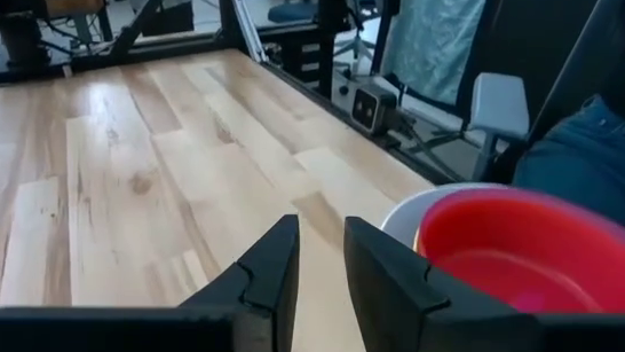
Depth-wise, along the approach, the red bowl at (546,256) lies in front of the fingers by 3.9 in.
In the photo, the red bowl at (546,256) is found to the right of the gripper.
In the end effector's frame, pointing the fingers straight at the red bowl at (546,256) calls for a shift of 5.8 in to the right and 2.7 in down.
